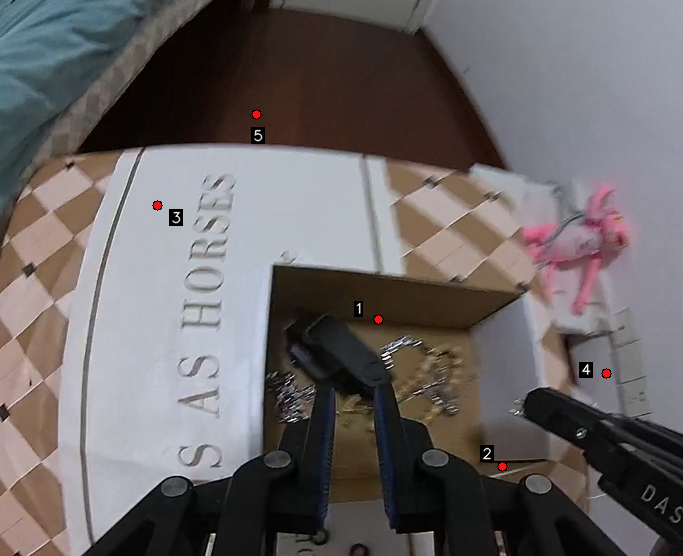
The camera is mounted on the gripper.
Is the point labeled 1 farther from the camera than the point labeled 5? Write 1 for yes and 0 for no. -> 0
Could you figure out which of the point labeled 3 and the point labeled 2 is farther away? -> It would be the point labeled 3.
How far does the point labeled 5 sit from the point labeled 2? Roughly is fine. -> approx 111 centimetres
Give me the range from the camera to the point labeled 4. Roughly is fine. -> The depth is 62 centimetres.
